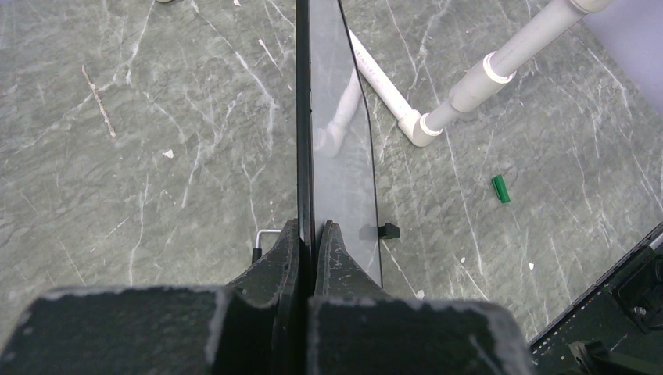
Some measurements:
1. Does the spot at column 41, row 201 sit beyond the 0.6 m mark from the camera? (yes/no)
No
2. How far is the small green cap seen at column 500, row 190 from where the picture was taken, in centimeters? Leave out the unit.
48.5
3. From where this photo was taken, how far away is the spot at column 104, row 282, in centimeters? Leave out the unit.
35.5
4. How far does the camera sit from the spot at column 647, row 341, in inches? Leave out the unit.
18.6
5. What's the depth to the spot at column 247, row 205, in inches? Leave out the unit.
16.1
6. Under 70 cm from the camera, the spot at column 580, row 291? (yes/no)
Yes
